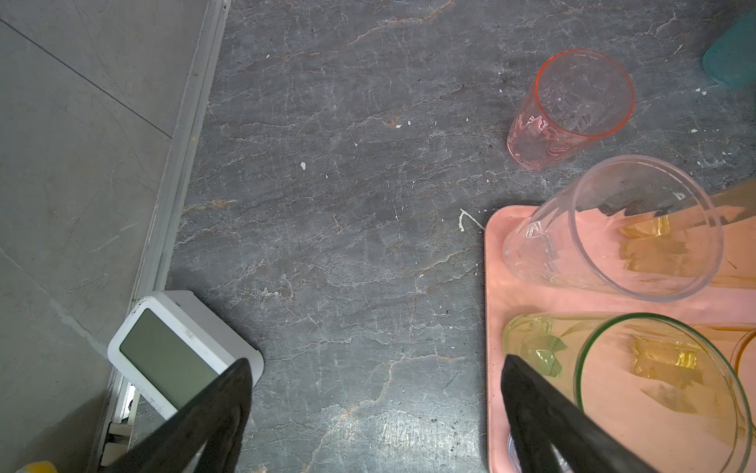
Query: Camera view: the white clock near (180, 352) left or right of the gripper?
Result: left
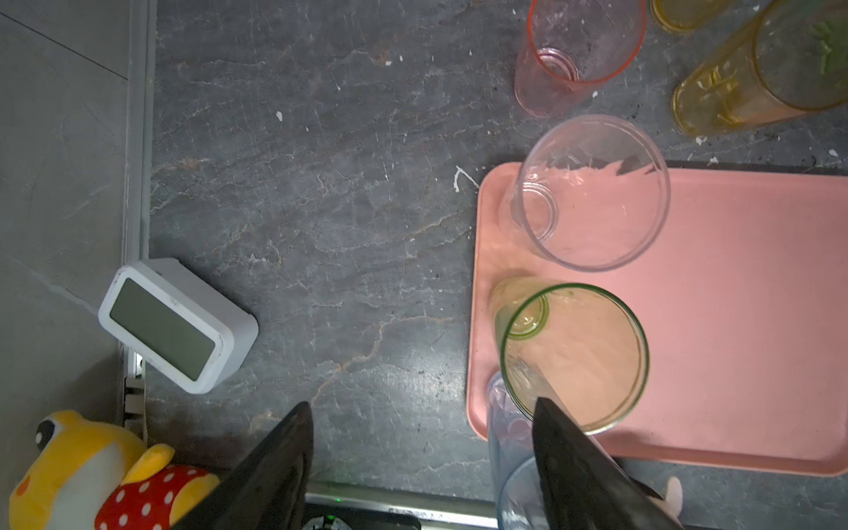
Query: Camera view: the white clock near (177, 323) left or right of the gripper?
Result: left
